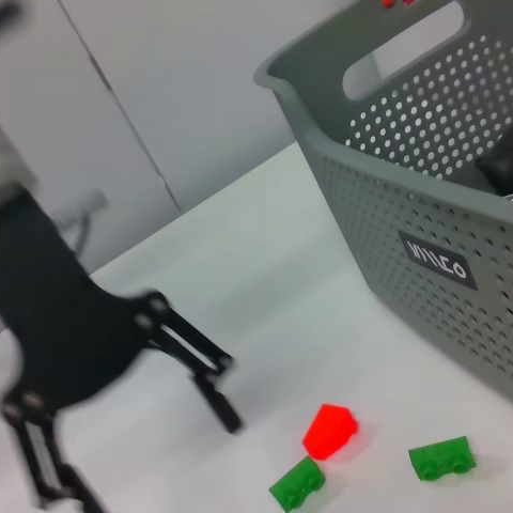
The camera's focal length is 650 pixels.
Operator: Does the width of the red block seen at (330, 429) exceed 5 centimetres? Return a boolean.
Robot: false
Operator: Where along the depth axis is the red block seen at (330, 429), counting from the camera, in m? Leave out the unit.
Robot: 0.400
